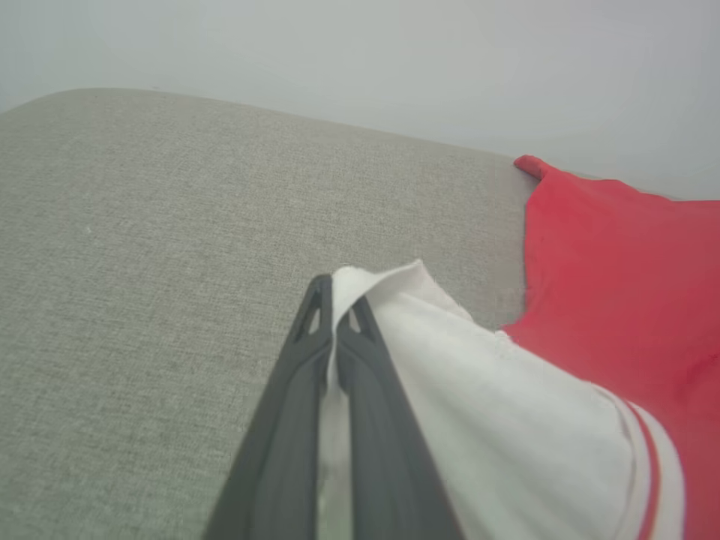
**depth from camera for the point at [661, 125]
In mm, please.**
536 mm

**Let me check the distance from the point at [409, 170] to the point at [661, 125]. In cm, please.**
47.6 cm

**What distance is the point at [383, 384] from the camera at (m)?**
0.071 m

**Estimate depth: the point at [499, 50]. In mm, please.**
487 mm

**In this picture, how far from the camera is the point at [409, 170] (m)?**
0.326 m

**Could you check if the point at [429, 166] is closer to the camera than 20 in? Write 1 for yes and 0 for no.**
1

